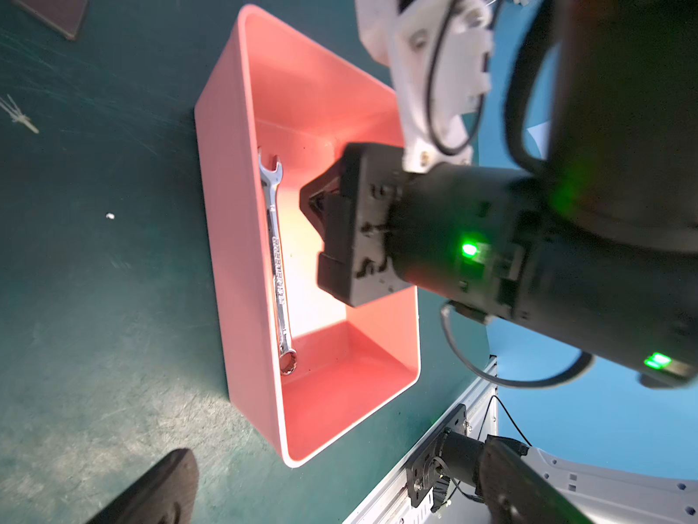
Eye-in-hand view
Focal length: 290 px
- how far is it the surface at (368, 504) to the surface at (454, 259)
(Unit: m)
- roughly 0.358 meters
- Which would the camera see as farther away: the surface at (368, 504) or the surface at (454, 259)?
- the surface at (368, 504)
- What's the camera depth reading for the surface at (18, 221)? (Unit: m)
- roughly 0.141 meters
- From this vantage point, how far off is the surface at (517, 218)? (Unit: m)
- roughly 0.106 meters
- What's the length of the vector from the surface at (32, 128) to the surface at (517, 218)? (Unit: m)
- roughly 0.228 meters
